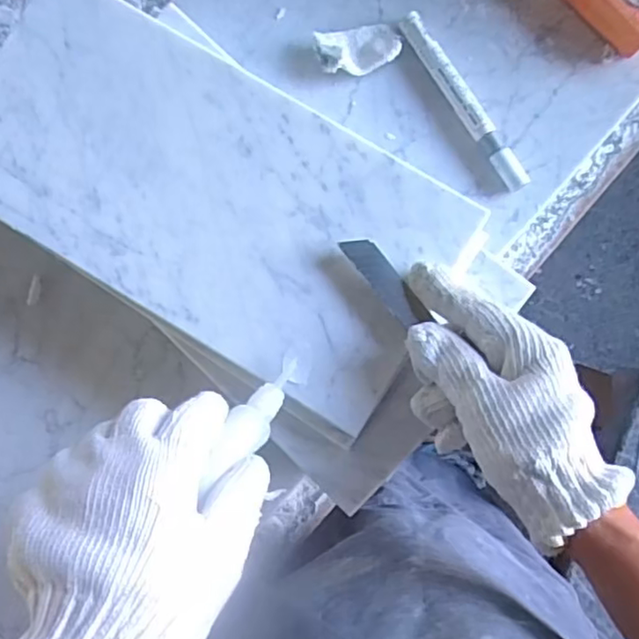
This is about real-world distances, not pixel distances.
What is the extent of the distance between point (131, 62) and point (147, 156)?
2.35 inches

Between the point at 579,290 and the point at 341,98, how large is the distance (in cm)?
95.2

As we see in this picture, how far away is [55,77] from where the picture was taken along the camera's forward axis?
37.7 cm

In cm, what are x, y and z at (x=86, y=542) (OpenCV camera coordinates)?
(-9.4, 9.0, 25.2)

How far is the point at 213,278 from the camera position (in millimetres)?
366

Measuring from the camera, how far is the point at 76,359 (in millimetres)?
447

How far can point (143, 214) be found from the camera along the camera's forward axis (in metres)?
0.371

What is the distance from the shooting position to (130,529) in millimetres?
253

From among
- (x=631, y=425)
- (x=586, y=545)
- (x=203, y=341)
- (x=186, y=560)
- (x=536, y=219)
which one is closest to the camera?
(x=186, y=560)

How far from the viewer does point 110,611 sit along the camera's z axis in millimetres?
242

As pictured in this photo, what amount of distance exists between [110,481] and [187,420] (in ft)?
0.145

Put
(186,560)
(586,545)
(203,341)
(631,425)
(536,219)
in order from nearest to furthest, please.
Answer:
(186,560)
(586,545)
(203,341)
(536,219)
(631,425)

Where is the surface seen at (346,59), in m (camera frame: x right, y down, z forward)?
(0.019, -0.181, 0.435)

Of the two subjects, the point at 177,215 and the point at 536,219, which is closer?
the point at 177,215

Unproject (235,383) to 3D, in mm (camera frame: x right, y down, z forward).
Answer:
(-50, 38, 373)

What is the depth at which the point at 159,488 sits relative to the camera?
0.858 feet

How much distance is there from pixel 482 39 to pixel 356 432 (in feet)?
0.983

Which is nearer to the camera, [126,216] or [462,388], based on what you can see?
[462,388]

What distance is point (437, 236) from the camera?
362mm

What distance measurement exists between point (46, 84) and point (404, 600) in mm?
362

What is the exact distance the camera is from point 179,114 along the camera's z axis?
37.1 cm

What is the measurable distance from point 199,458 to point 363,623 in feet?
0.416

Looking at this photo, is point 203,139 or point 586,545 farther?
point 203,139
